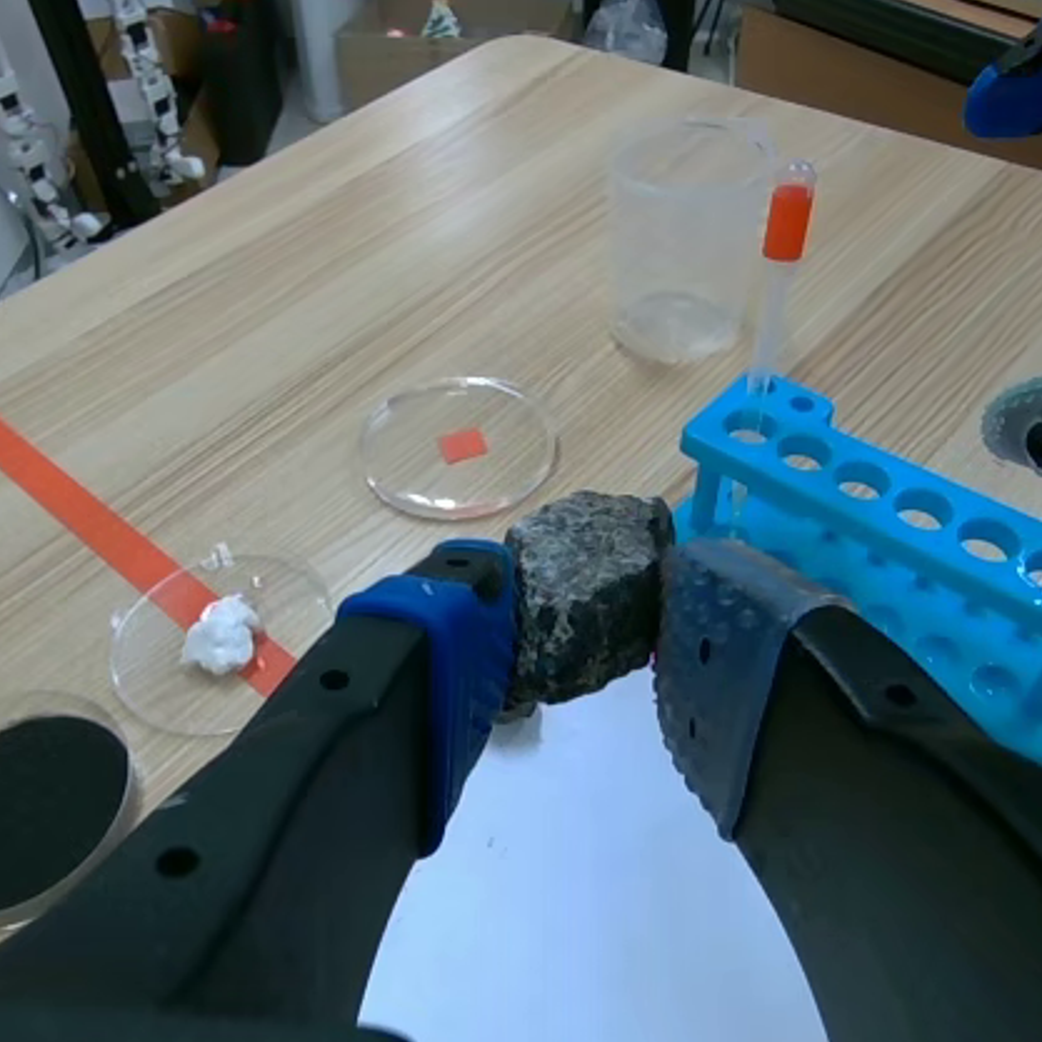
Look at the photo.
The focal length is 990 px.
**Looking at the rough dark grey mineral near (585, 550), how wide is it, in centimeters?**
2.1 centimeters

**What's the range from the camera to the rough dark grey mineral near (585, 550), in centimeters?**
14.6 centimeters

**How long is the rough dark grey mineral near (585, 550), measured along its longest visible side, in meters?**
0.030 meters

